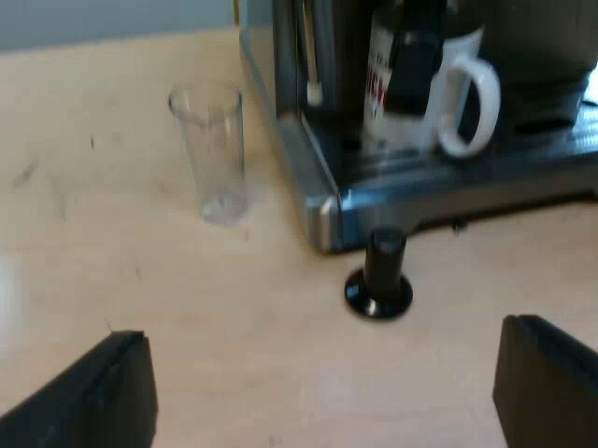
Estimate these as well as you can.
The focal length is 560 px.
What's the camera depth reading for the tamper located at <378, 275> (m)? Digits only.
0.380
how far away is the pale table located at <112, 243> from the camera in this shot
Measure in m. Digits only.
0.454
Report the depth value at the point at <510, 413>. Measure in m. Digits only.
0.114
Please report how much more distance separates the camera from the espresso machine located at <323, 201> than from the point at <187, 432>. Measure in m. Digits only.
0.070
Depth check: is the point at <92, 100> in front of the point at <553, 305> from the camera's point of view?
no
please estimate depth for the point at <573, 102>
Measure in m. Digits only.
0.502
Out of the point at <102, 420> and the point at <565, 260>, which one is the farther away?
point at <565, 260>
